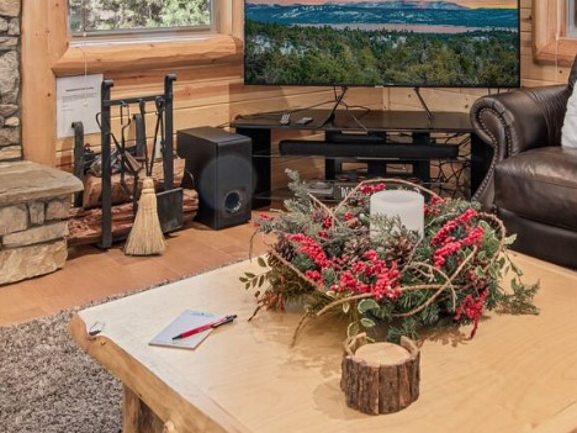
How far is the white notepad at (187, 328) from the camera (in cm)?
170.8
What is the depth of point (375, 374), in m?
1.385
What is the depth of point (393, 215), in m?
1.821
